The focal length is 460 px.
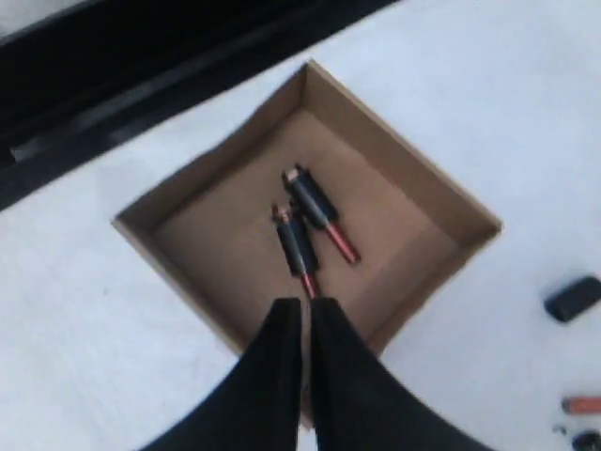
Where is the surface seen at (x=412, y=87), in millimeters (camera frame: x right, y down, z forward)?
(80, -85, 334)

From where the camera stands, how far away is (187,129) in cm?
31.7

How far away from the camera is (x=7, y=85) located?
0.272 m

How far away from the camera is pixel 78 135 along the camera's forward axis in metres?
0.314

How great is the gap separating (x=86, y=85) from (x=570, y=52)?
348 mm

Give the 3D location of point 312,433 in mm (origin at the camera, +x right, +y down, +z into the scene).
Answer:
(6, 132, 271)

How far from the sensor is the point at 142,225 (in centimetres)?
27.5

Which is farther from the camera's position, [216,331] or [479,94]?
[479,94]

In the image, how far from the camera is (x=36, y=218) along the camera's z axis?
292 mm

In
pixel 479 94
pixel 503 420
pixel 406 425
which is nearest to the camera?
pixel 406 425

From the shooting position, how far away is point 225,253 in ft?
0.957

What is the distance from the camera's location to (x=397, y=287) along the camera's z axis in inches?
11.49

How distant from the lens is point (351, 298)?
28.9cm

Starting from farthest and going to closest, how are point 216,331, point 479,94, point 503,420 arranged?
point 479,94
point 503,420
point 216,331

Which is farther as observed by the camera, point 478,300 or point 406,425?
point 478,300

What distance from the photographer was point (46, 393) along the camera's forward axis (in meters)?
0.267

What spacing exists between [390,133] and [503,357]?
0.154 meters

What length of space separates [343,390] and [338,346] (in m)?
0.015

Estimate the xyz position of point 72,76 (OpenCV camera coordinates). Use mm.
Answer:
(-145, -82, 297)

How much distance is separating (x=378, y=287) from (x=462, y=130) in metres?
0.128

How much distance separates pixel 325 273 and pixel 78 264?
0.152 metres

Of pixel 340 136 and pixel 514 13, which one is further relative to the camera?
pixel 514 13

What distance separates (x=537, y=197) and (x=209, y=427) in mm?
307
